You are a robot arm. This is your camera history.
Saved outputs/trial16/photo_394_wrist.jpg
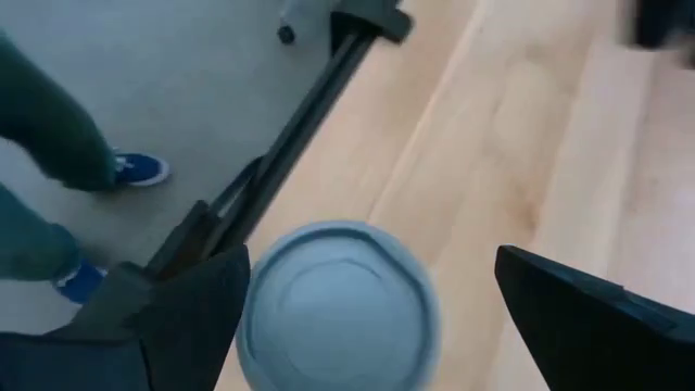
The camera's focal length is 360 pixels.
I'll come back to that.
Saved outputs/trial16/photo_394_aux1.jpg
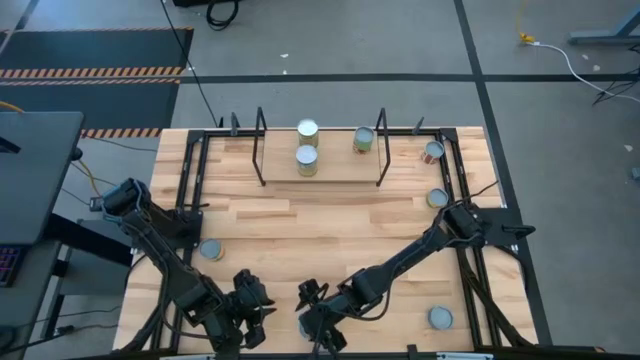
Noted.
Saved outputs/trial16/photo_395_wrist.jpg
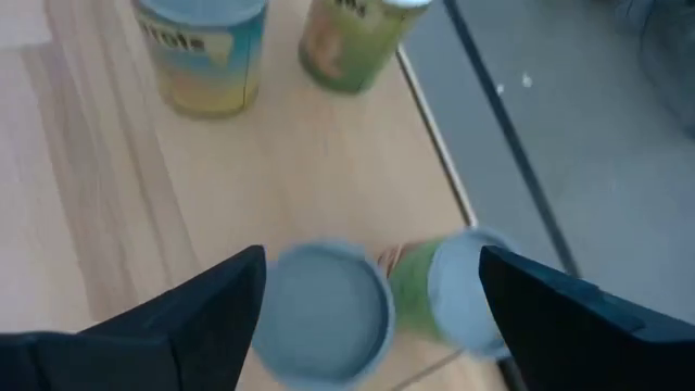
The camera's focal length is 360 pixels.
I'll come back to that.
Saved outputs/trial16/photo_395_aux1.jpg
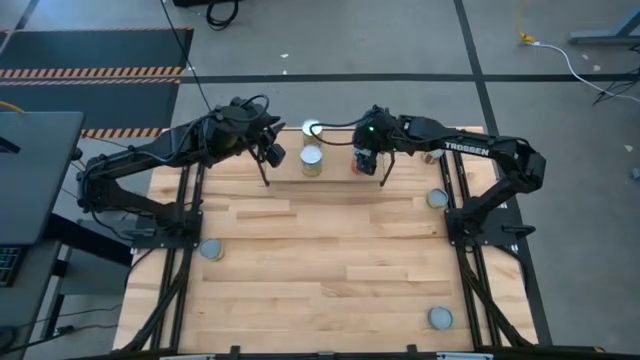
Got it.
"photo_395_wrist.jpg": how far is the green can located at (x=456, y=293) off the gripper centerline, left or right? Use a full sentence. Relative to the jaws, the side-to-side position of the green can located at (x=456, y=293) is 46 mm to the right.
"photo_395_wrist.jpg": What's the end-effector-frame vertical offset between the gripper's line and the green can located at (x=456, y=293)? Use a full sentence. Viewed through the wrist-mounted camera, the green can located at (x=456, y=293) is displaced vertically from the gripper's boresight by 54 mm down.
